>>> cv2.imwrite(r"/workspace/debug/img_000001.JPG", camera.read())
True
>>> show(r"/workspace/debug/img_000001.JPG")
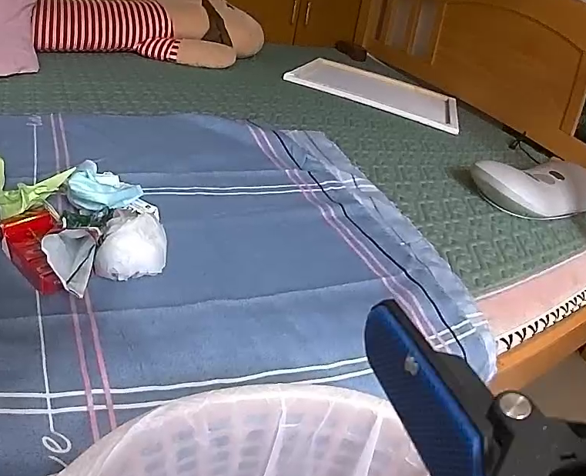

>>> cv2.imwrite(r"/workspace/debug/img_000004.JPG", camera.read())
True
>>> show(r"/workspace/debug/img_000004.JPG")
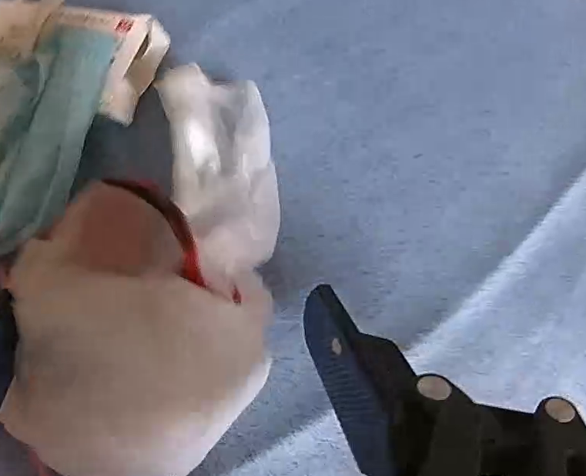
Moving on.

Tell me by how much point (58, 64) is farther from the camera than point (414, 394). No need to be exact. 4 centimeters
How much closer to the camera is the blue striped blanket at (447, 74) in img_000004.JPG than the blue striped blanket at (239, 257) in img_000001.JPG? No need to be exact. 34 centimeters
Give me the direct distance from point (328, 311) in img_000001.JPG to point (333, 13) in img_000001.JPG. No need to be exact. 165 centimeters
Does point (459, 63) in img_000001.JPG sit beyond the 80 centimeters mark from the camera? yep
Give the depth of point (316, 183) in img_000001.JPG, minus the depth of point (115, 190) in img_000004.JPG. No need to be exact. 59 centimeters
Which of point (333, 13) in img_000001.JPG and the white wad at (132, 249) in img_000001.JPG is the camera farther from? point (333, 13) in img_000001.JPG
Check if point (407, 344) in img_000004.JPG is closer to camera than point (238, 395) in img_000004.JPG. nope
